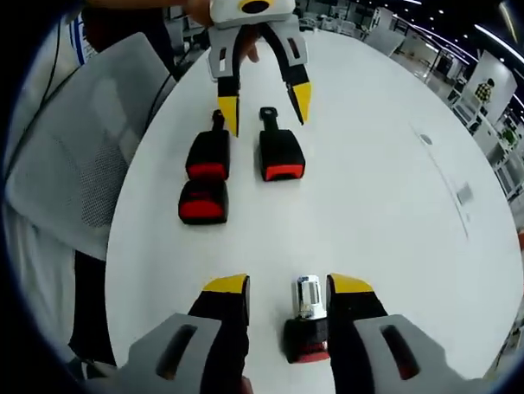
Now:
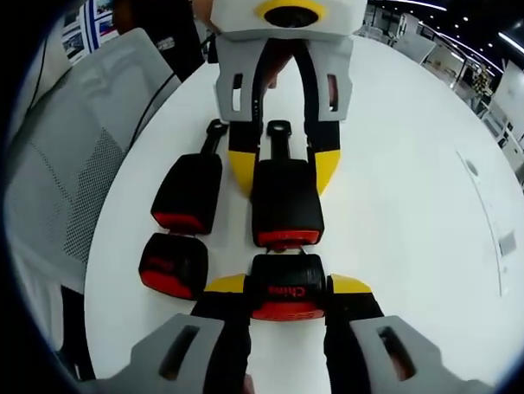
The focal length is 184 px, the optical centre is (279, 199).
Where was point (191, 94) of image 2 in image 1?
[192, 89]
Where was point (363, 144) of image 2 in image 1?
[330, 121]
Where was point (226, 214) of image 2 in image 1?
[237, 168]
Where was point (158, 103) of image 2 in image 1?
[162, 98]
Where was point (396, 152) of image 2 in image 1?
[356, 126]
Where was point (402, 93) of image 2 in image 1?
[367, 82]
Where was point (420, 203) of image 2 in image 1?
[376, 159]
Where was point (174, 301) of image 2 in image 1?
[203, 231]
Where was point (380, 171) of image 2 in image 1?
[343, 138]
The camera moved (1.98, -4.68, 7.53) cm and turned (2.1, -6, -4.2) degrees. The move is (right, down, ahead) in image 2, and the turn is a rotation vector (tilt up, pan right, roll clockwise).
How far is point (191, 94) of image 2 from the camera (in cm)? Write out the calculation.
In image 1: (192, 89)
Lens distortion: too large to triangulate
Estimated depth ≈ 27.7 cm
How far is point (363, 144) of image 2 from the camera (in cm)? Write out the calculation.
In image 1: (330, 121)
Lens distortion: too large to triangulate
Estimated depth ≈ 21.4 cm
